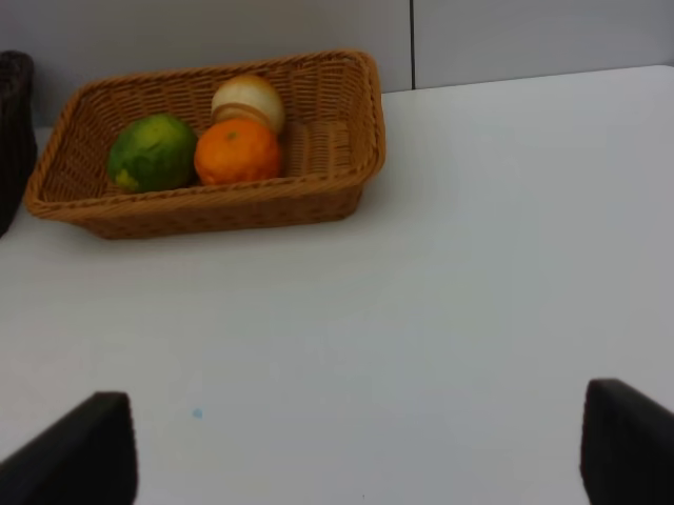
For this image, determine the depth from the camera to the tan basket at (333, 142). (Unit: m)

0.620 m.

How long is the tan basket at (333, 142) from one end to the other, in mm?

296 mm.

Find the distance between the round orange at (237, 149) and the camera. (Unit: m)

0.530 m.

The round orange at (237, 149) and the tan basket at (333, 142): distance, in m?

0.122 m.

